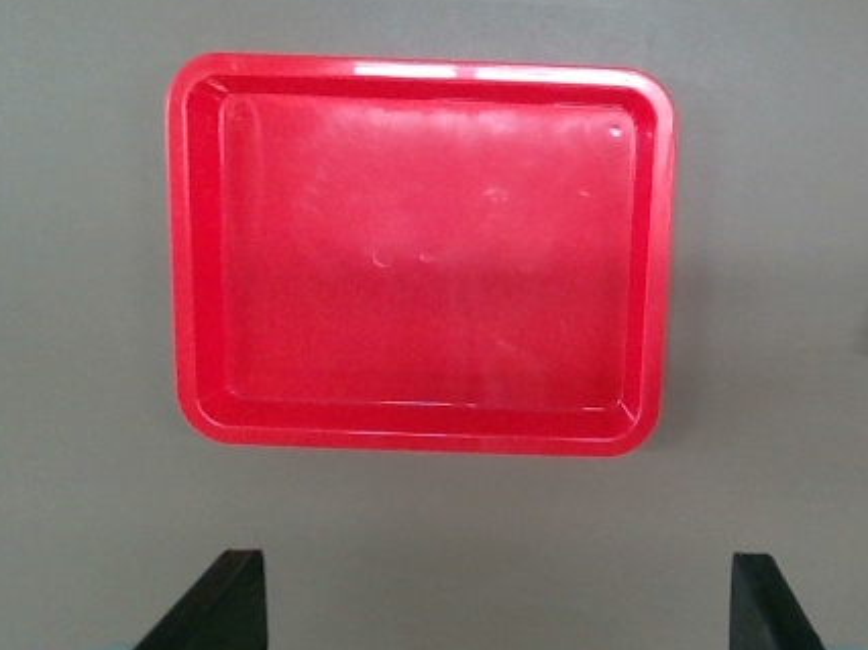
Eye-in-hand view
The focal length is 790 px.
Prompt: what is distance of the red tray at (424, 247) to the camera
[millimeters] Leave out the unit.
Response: 554

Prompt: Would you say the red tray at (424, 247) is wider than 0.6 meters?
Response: no

